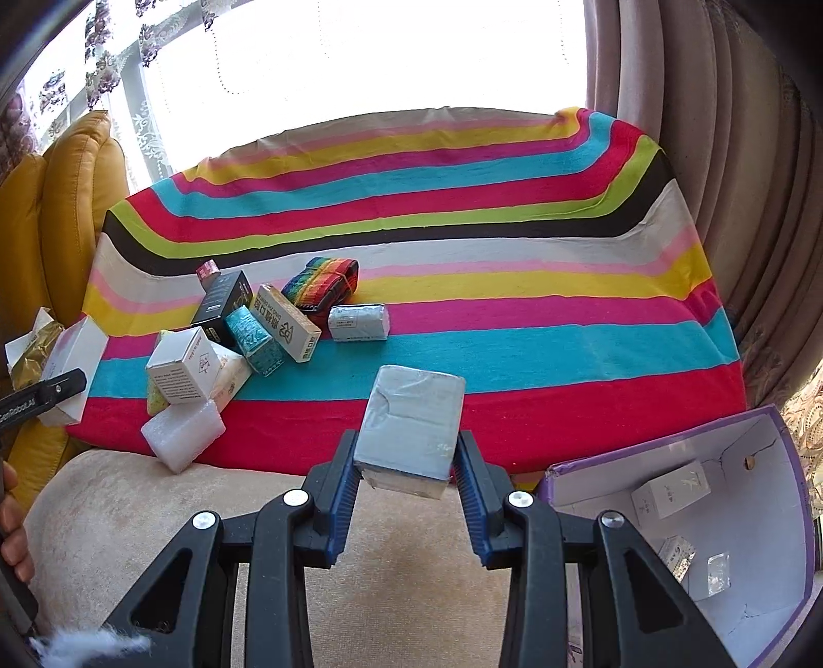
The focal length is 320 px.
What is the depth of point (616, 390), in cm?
20.6
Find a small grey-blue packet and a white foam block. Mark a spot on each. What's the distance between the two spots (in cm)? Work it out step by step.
Small grey-blue packet: at (412, 427), depth ~ 10.6 cm
White foam block: at (183, 429), depth ~ 17.6 cm
Difference across the image ~ 15.8 cm
Depth difference = 17.6 - 10.6 = 7.0 cm
Straight-line distance = sqrt(difference across the image**2 + depth difference**2) = sqrt(15.8**2 + 7.0**2) = 17.3 cm
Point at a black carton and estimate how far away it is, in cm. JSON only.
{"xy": [221, 303], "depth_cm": 26.8}
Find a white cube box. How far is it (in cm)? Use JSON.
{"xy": [183, 368], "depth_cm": 17.5}
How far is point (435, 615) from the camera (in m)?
0.098
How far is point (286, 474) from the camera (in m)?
0.186
